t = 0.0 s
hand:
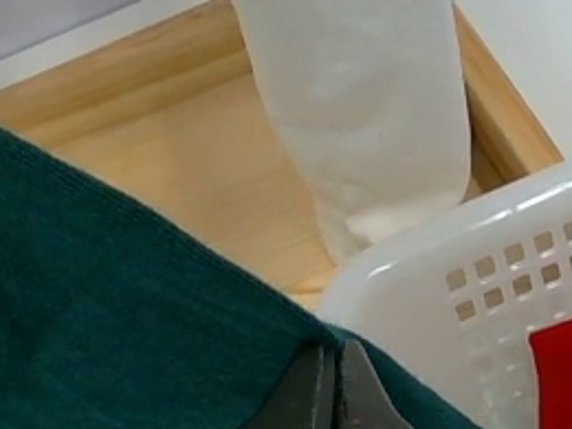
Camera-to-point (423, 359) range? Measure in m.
0.283 metres

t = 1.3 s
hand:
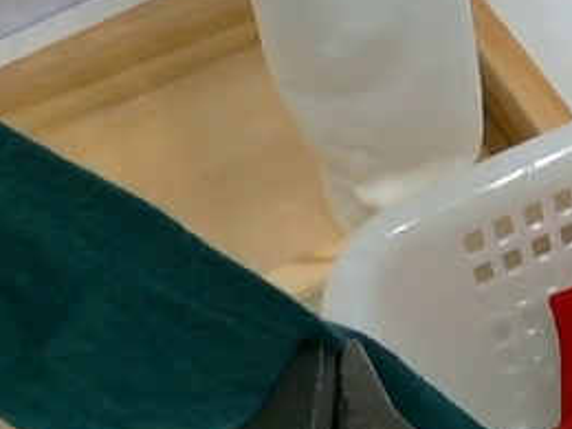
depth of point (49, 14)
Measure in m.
0.648 metres

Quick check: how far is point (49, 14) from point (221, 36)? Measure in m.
0.205 metres

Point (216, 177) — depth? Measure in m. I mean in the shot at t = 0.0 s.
0.472 metres

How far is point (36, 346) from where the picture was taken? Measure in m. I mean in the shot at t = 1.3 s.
0.147 metres

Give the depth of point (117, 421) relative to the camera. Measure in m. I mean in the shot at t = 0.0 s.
0.161 metres

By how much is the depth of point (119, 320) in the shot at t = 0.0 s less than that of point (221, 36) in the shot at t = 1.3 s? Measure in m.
0.355 metres

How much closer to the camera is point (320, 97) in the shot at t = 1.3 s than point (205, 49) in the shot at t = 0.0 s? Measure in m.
0.186 metres

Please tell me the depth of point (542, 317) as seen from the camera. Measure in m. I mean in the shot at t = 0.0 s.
0.291 metres

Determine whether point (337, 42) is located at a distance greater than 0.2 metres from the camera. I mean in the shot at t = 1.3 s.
Yes

